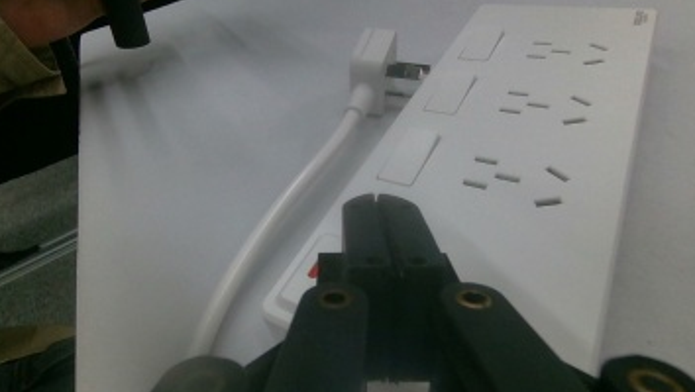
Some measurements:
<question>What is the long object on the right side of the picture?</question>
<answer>A white power strip</answer>
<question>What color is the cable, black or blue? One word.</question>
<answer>White</answer>
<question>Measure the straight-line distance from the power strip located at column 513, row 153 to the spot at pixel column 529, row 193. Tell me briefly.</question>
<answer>About 2.0 centimetres apart.</answer>
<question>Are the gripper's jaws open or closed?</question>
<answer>Closed</answer>
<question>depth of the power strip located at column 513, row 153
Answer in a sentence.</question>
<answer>It's roughly 15.1 centimetres from the lens.</answer>
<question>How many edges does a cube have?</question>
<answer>A cube has twelve edges.</answer>
